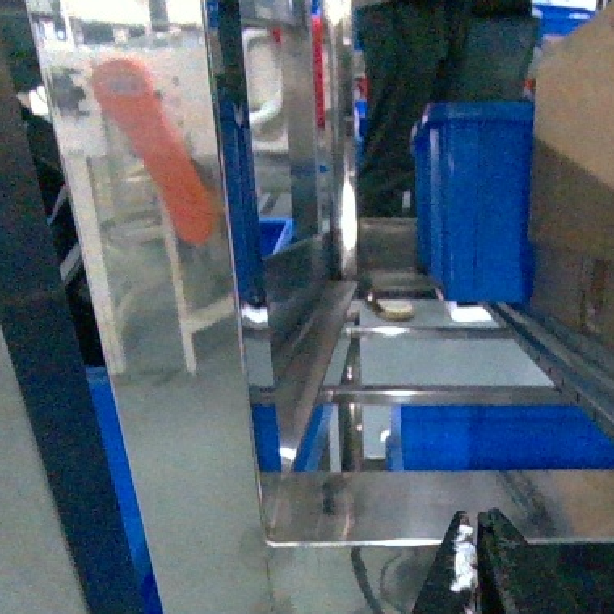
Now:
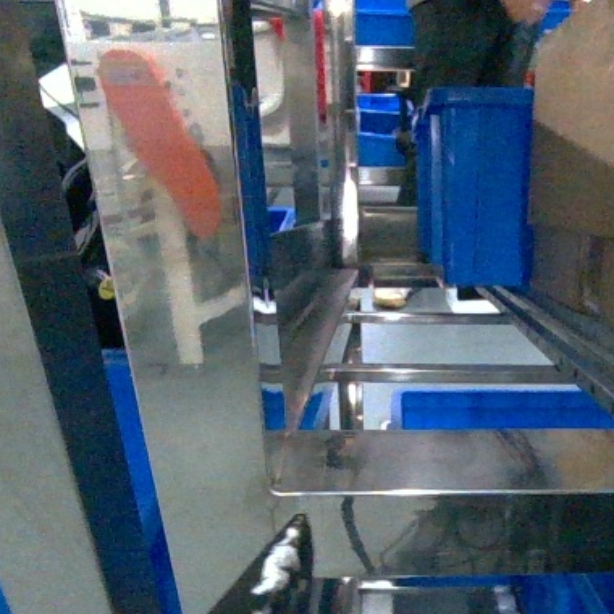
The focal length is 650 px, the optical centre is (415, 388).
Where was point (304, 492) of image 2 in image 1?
[300, 542]
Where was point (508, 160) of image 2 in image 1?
[507, 177]
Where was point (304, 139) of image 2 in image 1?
[302, 147]
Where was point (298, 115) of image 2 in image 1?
[296, 122]
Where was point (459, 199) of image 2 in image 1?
[458, 215]
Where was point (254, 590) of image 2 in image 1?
on the gripper
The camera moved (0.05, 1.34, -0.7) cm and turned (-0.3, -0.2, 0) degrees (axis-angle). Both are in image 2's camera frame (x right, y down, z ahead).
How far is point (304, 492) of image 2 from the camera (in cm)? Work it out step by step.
In image 1: (300, 542)
Lens distortion: small
Corrected for the turn = (300, 542) rotated by (0.3, 0.2, 0) degrees = (302, 538)
Parallax in y = 538 - 492 = 46 px
Pixels from centre = 538 - 388 = 150 px
Depth = (focal length * move down - pixels from centre * move ahead) / parallax = (650 * 1.34 - 150 * (-0.7)) / 46 = (871 - (-105)) / 46 = 976 / 46 = 21.2 cm
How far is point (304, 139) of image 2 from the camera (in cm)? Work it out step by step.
In image 1: (302, 147)
Lens distortion: small
Corrected for the turn = (302, 147) rotated by (0.3, 0.2, 0) degrees = (304, 143)
Parallax in y = 143 - 139 = 4 px, too small to triangulate
Estimated depth ≈ 82.6 cm
